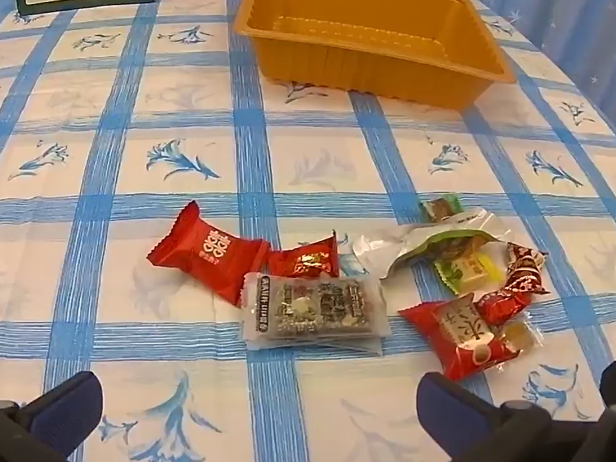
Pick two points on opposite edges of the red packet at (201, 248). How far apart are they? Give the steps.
Real span ≈ 5.3 cm
Edges: (170, 230), (246, 273)
Span in pixels = √((246 - 170)² + (273 - 230)²) = 87 px
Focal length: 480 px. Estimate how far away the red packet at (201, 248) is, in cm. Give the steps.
Distance = focal length · real span / span in pixels = 480 · 5.3 / 87 = 29.2 cm
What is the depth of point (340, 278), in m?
0.285
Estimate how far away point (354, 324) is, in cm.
26.7
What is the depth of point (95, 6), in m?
0.573
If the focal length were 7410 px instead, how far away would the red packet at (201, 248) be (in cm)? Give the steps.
Distance = focal length · real span / span in pixels = 7410 · 5.3 / 87 = 451.4 cm
